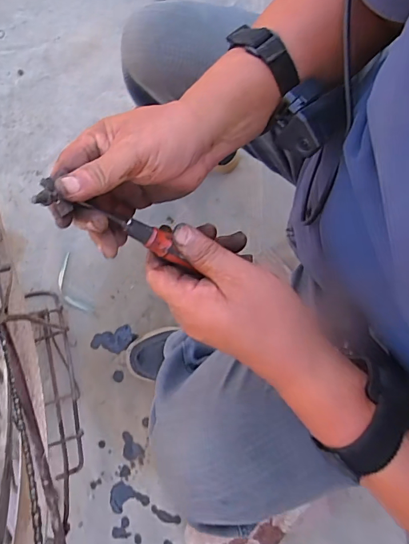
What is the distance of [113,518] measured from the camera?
84.2 cm

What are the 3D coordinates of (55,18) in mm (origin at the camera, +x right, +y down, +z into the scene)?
(-393, -673, 875)

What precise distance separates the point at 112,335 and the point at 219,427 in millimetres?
507

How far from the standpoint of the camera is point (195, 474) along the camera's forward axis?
388mm

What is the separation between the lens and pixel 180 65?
428 mm

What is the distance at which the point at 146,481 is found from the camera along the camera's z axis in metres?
0.855

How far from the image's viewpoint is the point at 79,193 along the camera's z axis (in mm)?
246

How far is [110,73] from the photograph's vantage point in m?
0.877

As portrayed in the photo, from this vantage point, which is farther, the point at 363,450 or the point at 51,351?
the point at 51,351

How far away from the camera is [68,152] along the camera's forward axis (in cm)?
26.1

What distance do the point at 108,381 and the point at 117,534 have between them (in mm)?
258

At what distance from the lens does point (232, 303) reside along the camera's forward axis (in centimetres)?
28.2

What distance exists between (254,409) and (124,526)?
594mm

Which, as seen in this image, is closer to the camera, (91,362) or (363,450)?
(363,450)

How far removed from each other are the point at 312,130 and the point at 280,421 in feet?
0.814

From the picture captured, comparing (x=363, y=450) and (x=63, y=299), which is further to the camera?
(x=63, y=299)

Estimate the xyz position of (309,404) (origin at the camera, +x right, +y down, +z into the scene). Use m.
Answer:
(0.061, 0.078, 0.300)

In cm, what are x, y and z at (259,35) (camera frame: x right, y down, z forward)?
(4.2, -18.8, 29.0)

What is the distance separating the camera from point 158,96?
1.552ft

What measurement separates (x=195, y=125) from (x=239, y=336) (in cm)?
14.8

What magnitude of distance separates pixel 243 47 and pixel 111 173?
0.151 meters
